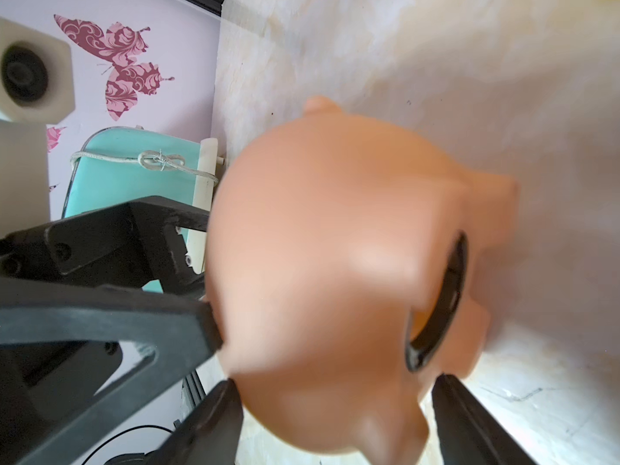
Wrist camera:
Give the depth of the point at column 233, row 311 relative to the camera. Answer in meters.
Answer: 0.091 meters
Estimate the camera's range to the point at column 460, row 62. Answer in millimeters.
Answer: 139 millimeters
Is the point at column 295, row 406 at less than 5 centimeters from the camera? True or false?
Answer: false
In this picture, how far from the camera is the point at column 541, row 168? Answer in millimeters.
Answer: 106 millimeters
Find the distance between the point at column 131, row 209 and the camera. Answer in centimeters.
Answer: 17.6 centimeters
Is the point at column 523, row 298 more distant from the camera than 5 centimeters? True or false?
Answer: true
